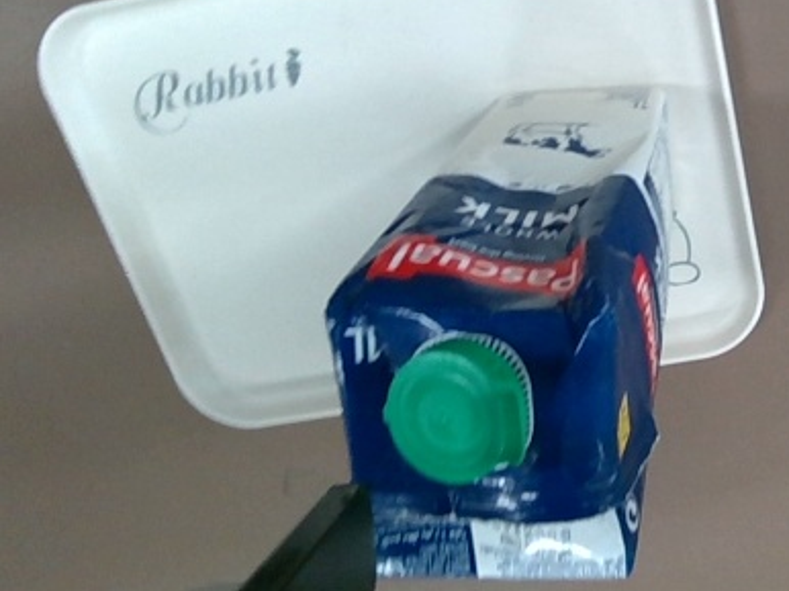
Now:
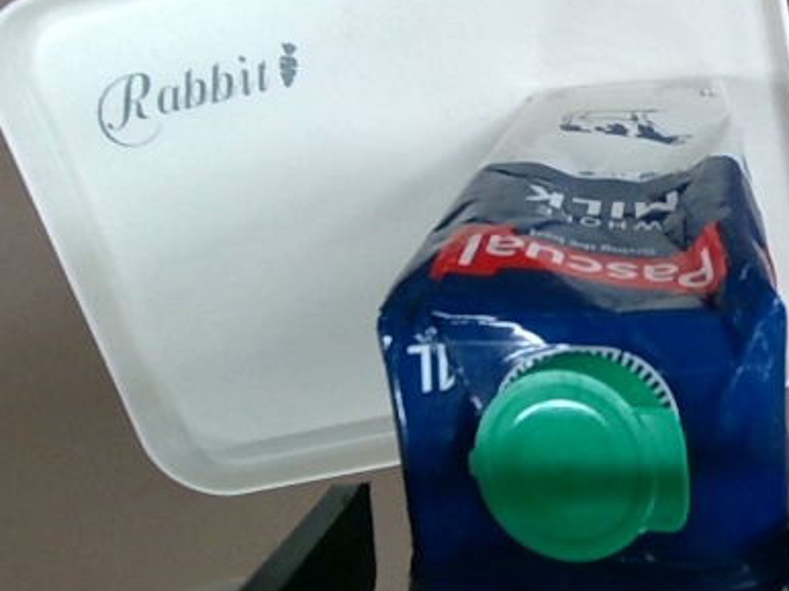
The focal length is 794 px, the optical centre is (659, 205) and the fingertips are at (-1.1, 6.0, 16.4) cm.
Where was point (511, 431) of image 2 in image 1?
[410, 393]
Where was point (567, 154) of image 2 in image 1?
[503, 166]
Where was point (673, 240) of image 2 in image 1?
[563, 248]
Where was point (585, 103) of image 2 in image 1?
[534, 113]
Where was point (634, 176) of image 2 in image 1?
[552, 188]
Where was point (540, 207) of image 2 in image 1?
[465, 218]
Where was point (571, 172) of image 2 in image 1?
[502, 184]
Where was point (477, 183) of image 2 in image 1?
[421, 194]
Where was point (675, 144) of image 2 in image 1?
[595, 157]
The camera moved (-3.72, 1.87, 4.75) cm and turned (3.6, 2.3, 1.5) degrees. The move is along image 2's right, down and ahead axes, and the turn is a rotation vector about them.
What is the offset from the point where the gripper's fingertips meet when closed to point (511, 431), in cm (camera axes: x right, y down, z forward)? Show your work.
In image 1: (410, 393)
Lens distortion: small
With the camera's turn undone = (410, 393) rotated by (-3.6, -2.3, -1.5) degrees = (376, 457)
Parallax in x = 376 - 511 = -135 px
Pixels from centre = 376 - 659 = -283 px
Depth = (focal length × move right - pixels from centre × move ahead) / parallax = (794 × (-3.72) - (-283) × 4.75) / (-135) = (-2953.68 - (-1344.25)) / (-135) = -1609.43 / (-135) = 11.9 cm
Right of the camera = (x - centre x) × depth / focal length = (511 - 659) × 11.9 / 794 = -2.2 cm
Down from the camera = (y - centre y) × depth / focal length = (431 - 205) × 11.9 / 794 = 3.4 cm
Offset = (right, down, depth) - fingertips = (-2.2, 3.4, 11.9) - (-1.1, 6.0, 16.4) = (-1.1, -2.6, -4.5) cm
Is that point where the fingertips would close? no
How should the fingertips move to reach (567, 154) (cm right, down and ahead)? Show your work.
In image 1: (503, 166)
Lens distortion: small
With the camera's turn undone = (503, 166) rotated by (-3.6, -2.3, -1.5) degrees = (469, 220)
Parallax in x = 469 - 567 = -98 px
Pixels from centre = 469 - 659 = -190 px
Depth = (focal length × move right - pixels from centre × move ahead) / parallax = (794 × (-3.72) - (-190) × 4.75) / (-98) = (-2953.68 - (-902.5)) / (-98) = -2051.18 / (-98) = 20.9 cm
Right of the camera = (x - centre x) × depth / focal length = (567 - 659) × 20.9 / 794 = -2.4 cm
Down from the camera = (y - centre y) × depth / focal length = (154 - 205) × 20.9 / 794 = -1.3 cm
Offset = (right, down, depth) - fingertips = (-2.4, -1.3, 20.9) - (-1.1, 6.0, 16.4) = (-1.3, -7.3, 4.5) cm
Is that point where the fingertips would close? no
